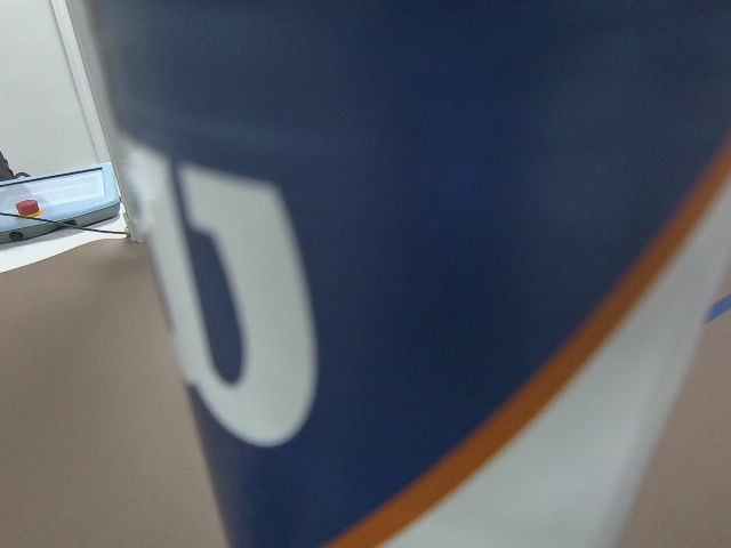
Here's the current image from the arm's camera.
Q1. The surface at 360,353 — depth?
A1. 10.8 cm from the camera.

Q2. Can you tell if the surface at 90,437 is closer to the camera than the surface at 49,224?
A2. Yes.

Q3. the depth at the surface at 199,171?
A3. 15.2 cm.

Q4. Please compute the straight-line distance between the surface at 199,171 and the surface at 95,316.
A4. ~31.1 cm

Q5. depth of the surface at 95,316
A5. Looks like 41.1 cm.

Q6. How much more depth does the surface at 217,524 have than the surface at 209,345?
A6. 6.8 cm farther.

